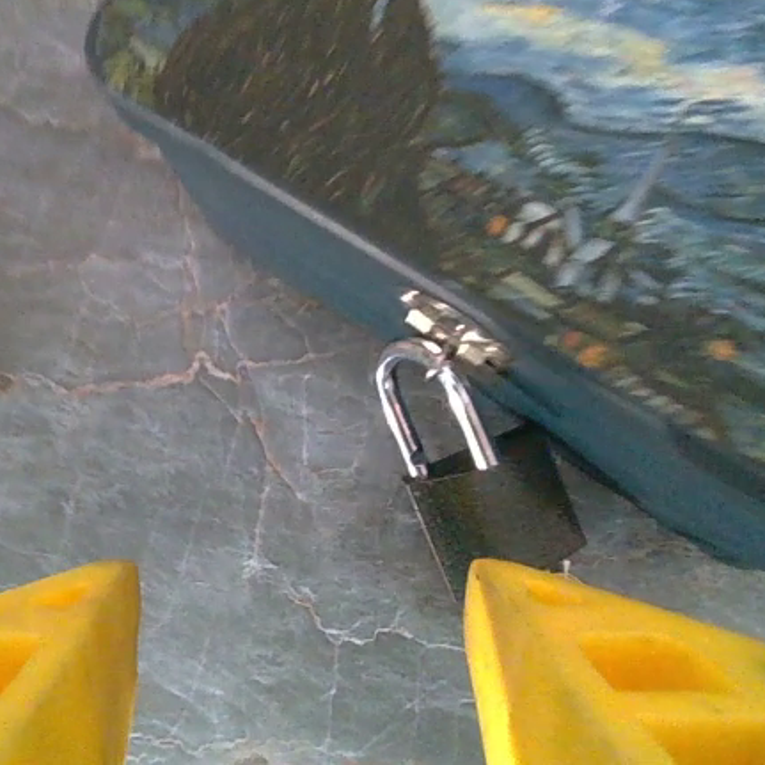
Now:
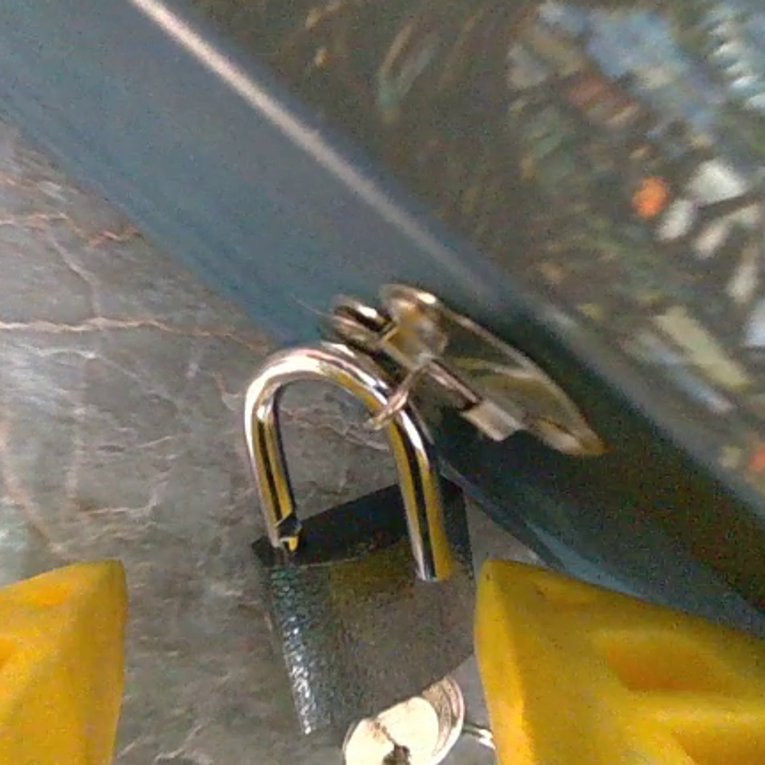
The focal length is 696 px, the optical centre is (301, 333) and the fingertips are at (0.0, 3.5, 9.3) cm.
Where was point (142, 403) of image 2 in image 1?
[342, 402]
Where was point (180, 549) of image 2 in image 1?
[375, 493]
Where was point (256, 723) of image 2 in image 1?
[440, 610]
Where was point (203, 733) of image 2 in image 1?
[405, 616]
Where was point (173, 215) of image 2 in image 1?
[322, 282]
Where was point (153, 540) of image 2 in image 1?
[357, 488]
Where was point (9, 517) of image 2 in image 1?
[271, 478]
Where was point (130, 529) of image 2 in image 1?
[343, 482]
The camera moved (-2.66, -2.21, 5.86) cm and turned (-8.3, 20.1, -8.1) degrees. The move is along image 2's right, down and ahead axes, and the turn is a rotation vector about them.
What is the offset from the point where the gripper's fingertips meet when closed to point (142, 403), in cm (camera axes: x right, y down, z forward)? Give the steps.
In image 1: (342, 402)
Lens distortion: small
Corrected for the turn = (342, 402) rotated by (8.3, -20.1, 8.1) degrees = (89, 288)
Shift in y = 288 - 403 = -115 px
Pixels from centre = 288 - 333 = -45 px
Depth = (focal length · move down - pixels from centre · move ahead) / shift = (696 · (-2.21) - (-45) · 5.86) / (-115) = (-1538.16 - (-263.7)) / (-115) = -1274.46 / (-115) = 11.1 cm
Right of the camera = (x - centre x) · depth / focal length = (142 - 301) · 11.1 / 696 = -2.5 cm
Down from the camera = (y - centre y) · depth / focal length = (403 - 333) · 11.1 / 696 = 1.1 cm
From the fingertips = (right, down, depth) - fingertips = (-2.5, 1.1, 11.1) - (0.0, 3.5, 9.3) = (-2.5, -2.4, 1.8) cm
Between the fingers? no
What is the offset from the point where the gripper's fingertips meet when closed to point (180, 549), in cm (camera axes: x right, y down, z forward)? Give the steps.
In image 1: (375, 493)
Lens distortion: small
Corrected for the turn = (375, 493) rotated by (8.3, -20.1, 8.1) degrees = (112, 383)
Shift in y = 383 - 549 = -166 px
Pixels from centre = 383 - 333 = 50 px
Depth = (focal length · move down - pixels from centre · move ahead) / shift = (696 · (-2.21) - 50 · 5.86) / (-166) = (-1538.16 - 293) / (-166) = -1831.16 / (-166) = 11.0 cm
Right of the camera = (x - centre x) · depth / focal length = (180 - 301) · 11.0 / 696 = -1.9 cm
Down from the camera = (y - centre y) · depth / focal length = (549 - 333) · 11.0 / 696 = 3.4 cm
From the fingertips = (right, down, depth) - fingertips = (-1.9, 3.4, 11.0) - (0.0, 3.5, 9.3) = (-1.9, -0.1, 1.7) cm
Between the fingers? no
